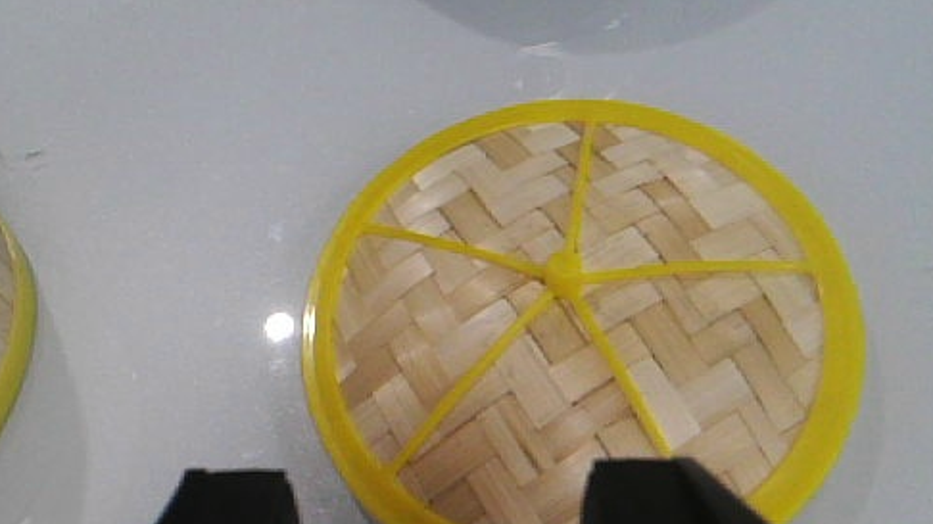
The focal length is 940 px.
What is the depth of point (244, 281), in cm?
43.8
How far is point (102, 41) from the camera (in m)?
0.537
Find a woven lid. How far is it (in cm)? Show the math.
Location: (571, 285)
Endpoints: (325, 436), (832, 241)
Size in pixels = √((832 − 325)² + (436 − 241)²) = 543 px
Physical size ≈ 21.7 cm
Distance from the camera = focal length × physical size ÷ size in pixels = 940 × 21.7 ÷ 543 = 37.6 cm
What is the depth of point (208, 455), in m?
0.395
